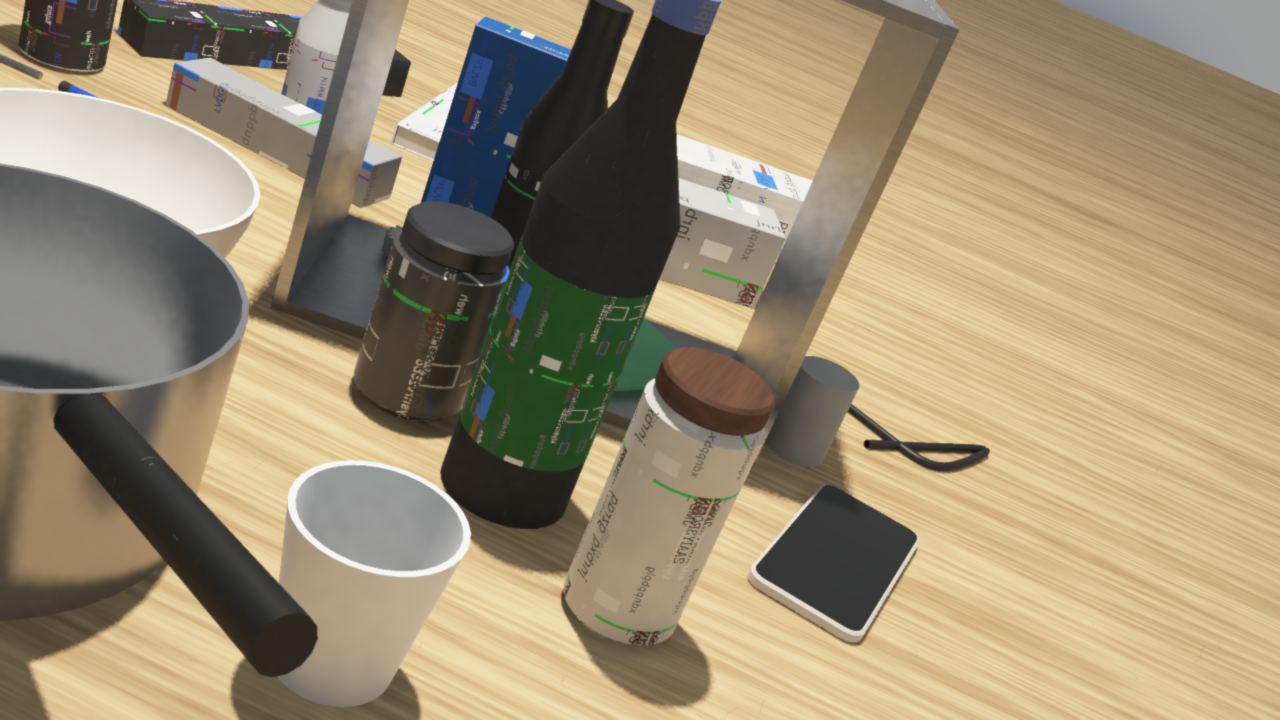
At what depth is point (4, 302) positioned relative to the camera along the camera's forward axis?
0.671 metres

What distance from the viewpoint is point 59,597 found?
1.820 ft

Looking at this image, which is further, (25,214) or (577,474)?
(577,474)

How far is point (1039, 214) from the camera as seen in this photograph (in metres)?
1.838

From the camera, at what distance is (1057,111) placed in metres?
2.681

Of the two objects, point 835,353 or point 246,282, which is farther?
point 835,353

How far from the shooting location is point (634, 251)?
0.661 metres

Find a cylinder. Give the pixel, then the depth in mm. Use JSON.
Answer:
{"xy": [812, 412], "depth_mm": 902}

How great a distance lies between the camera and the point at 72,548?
54.4 centimetres

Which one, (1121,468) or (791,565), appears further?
(1121,468)

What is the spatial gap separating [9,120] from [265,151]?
254 mm

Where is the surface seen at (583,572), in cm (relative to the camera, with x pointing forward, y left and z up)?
(66.9, 2.9, -10.8)

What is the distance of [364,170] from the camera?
40.20 inches

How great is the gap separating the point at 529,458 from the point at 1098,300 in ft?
3.445

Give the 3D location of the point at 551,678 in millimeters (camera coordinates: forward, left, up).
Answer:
(635, 43, -153)

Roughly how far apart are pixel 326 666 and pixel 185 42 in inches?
30.80

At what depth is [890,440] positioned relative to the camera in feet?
3.282

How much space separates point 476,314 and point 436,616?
19.2cm

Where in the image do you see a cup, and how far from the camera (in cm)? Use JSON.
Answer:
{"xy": [354, 594], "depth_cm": 53.0}
